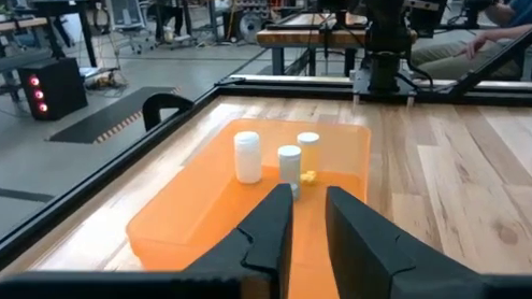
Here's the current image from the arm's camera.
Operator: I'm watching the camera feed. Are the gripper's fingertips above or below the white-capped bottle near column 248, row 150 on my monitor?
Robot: Below
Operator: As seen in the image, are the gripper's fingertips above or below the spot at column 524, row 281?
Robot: Above
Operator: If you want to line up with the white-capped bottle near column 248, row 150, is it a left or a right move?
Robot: Left
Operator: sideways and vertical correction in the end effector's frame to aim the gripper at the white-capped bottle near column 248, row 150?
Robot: Left by 52 millimetres, down by 99 millimetres
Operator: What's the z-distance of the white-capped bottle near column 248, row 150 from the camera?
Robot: Approx. 434 millimetres
